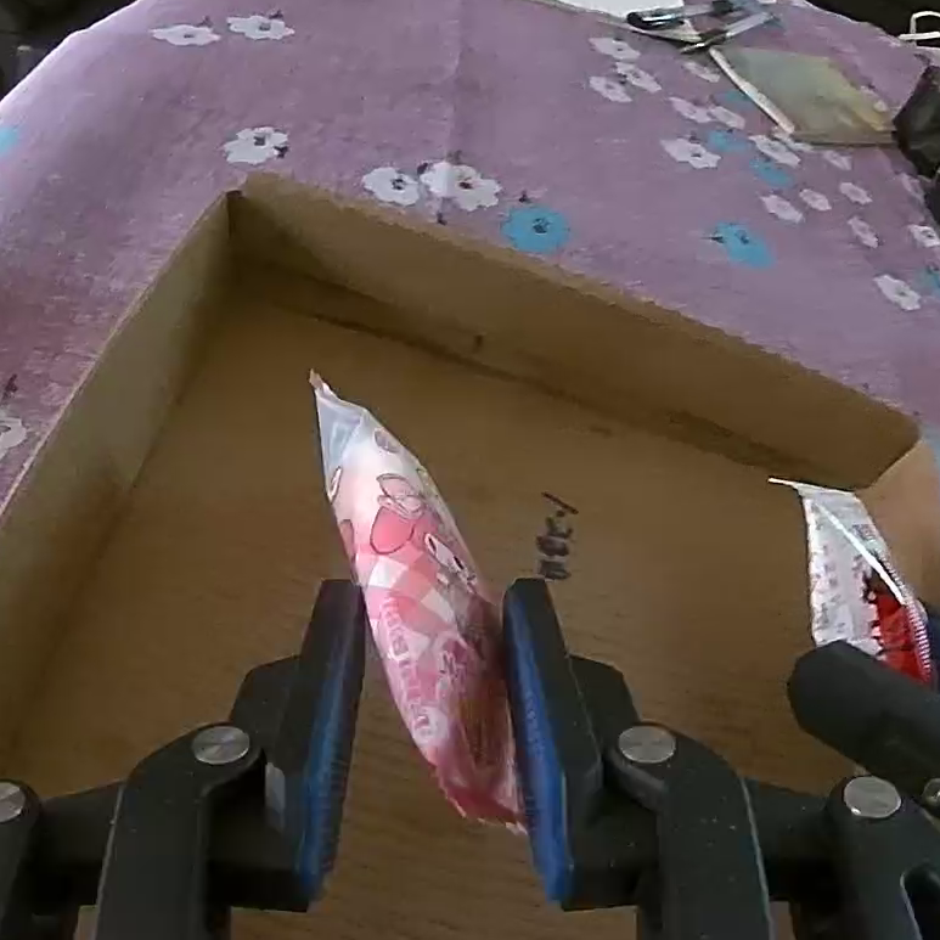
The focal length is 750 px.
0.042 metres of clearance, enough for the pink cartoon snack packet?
Yes.
